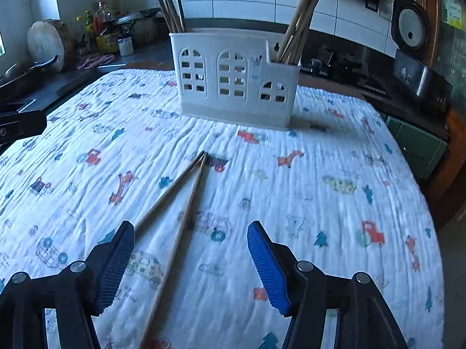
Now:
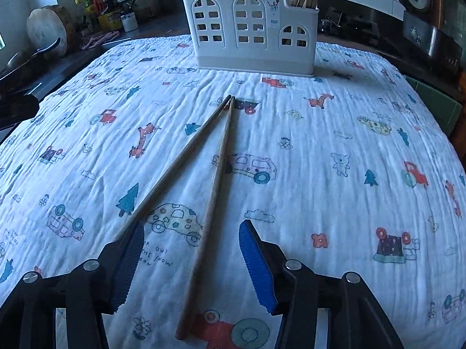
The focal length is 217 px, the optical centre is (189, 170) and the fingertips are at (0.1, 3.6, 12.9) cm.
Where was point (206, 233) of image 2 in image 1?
[165, 280]
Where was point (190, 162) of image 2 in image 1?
[159, 215]
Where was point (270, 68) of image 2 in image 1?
[247, 121]
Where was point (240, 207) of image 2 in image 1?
[196, 261]
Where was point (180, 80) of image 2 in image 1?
[162, 126]
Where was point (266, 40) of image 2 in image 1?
[245, 94]
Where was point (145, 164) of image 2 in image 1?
[122, 212]
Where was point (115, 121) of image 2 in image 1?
[99, 164]
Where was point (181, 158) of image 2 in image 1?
[153, 211]
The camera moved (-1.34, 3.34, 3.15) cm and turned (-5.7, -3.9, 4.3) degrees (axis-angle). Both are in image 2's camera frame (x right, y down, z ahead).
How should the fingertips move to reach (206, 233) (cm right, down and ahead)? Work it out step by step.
Match in image 1: (165, 280)
Lens distortion: too large to triangulate
Estimated depth: about 14.0 cm
Right of the camera = (x - centre x) * depth / focal length = (206 - 189) * 14.0 / 217 = 1.1 cm
Down from the camera = (y - centre y) * depth / focal length = (233 - 170) * 14.0 / 217 = 4.1 cm
From the fingertips = (right, down, depth) - fingertips = (1.1, 4.1, 14.0) - (0.1, 3.6, 12.9) = (1.0, 0.5, 1.1) cm
Between the fingers? maybe
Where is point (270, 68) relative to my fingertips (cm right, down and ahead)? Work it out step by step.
Match in image 1: (247, 121)
Lens distortion: too large to triangulate
Estimated depth: about 27.5 cm
Right of the camera: about 11.9 cm
Down from the camera: about -14.9 cm
From the fingertips = (right, down, depth) - fingertips = (11.9, -14.9, 27.5) - (0.1, 3.6, 12.9) = (11.8, -18.5, 14.6) cm
Between the fingers? no
